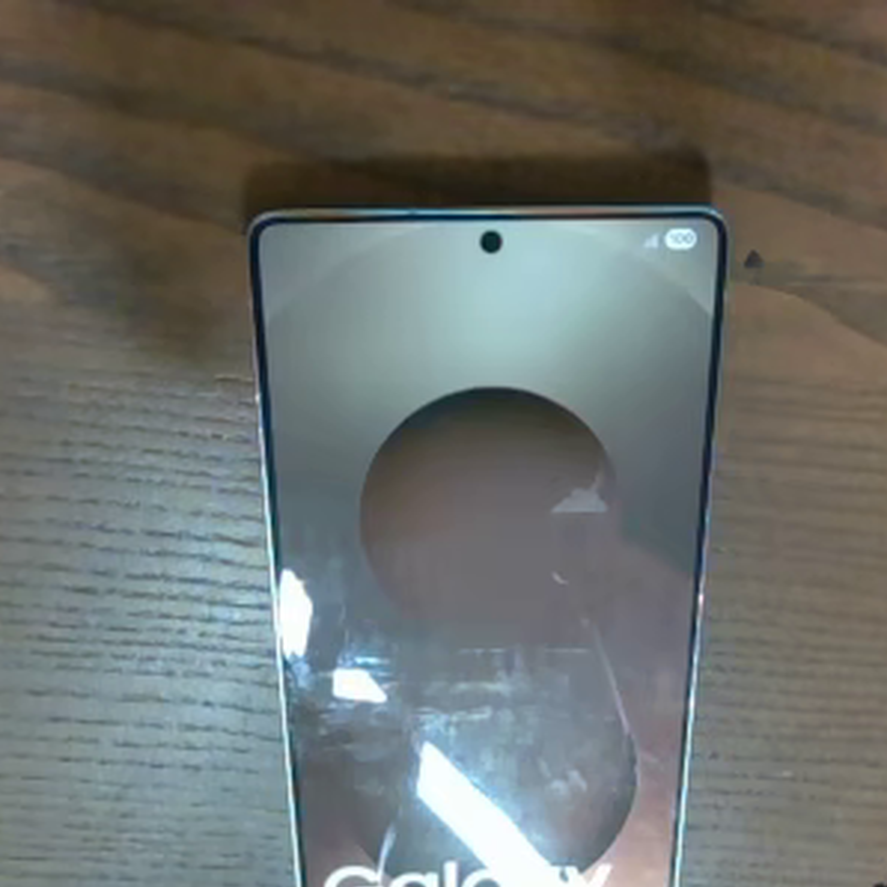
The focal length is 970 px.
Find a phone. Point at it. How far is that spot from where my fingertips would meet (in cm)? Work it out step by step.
Where the fingertips would meet: at (448, 879), depth ≈ 9.5 cm
Phone: at (492, 340), depth ≈ 15.7 cm
Forward = object depth - fingertip depth = 15.7 - 9.5 = 6.2 cm
Right of the fingertips ≈ 0.7 cm
Down from the fingertips ≈ -6.6 cm
Straight-line distance = sqrt(forward^2 + right^2 + down^2) = sqrt(6.2^2 + 0.7^2 + (-6.6)^2) = 9.1 cm
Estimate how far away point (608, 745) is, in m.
0.186
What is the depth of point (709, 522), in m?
0.183
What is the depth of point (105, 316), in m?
0.160
